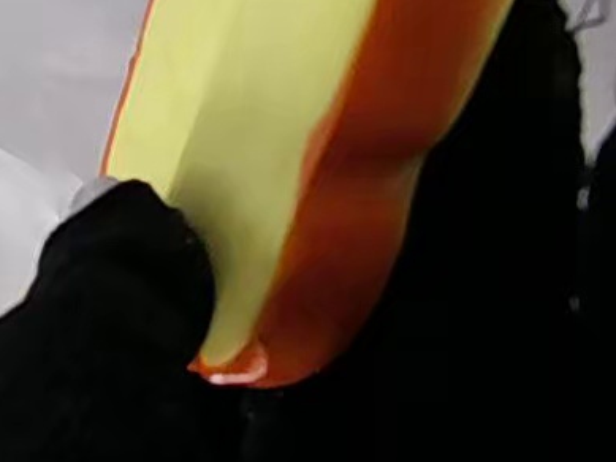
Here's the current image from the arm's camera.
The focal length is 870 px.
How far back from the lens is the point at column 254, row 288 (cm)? 9.9 cm
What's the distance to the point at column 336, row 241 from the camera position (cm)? 9.3 cm
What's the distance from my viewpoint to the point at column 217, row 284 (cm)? 10.9 cm
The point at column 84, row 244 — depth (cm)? 10.9 cm
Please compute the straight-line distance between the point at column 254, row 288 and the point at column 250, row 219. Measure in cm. 0.8 cm
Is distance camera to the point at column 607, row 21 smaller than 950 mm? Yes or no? Yes
